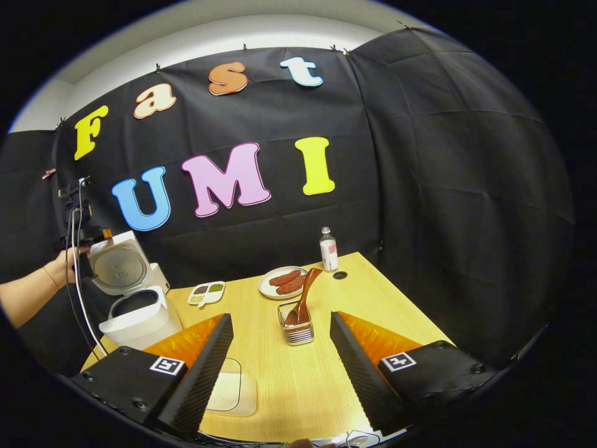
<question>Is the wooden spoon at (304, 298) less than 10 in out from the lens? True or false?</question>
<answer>False.</answer>
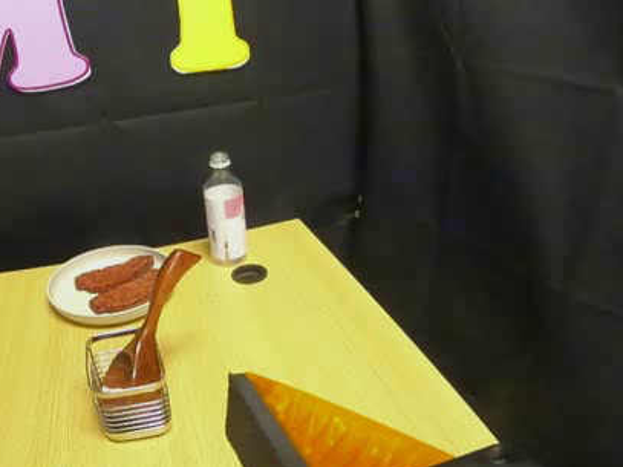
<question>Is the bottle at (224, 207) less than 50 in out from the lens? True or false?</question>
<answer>True.</answer>
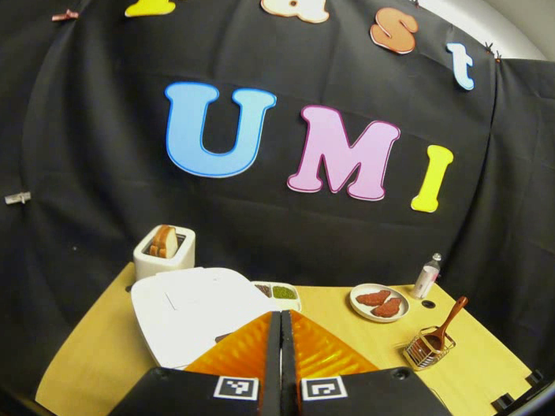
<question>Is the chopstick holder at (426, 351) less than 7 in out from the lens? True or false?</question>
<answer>False.</answer>
